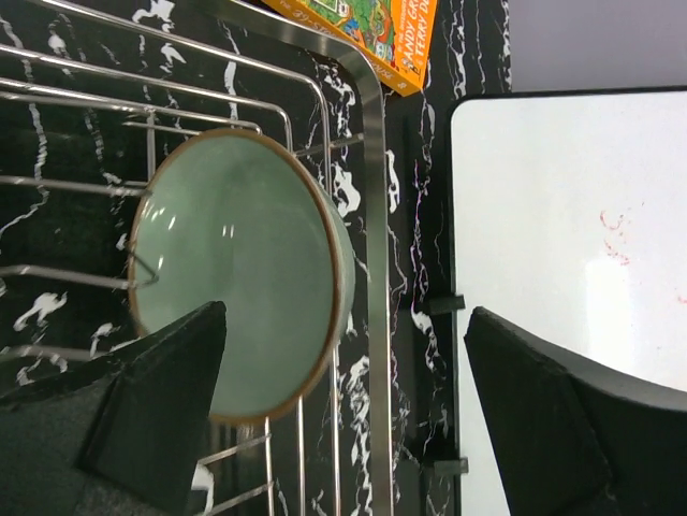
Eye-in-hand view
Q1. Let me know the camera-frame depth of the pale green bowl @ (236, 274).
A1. 0.193 m

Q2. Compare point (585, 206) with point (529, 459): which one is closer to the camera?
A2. point (529, 459)

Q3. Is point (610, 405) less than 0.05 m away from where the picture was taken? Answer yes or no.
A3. no

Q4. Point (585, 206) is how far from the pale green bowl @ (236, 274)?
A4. 0.320 m

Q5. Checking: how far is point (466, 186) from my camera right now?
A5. 0.369 m

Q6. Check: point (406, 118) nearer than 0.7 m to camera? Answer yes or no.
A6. yes

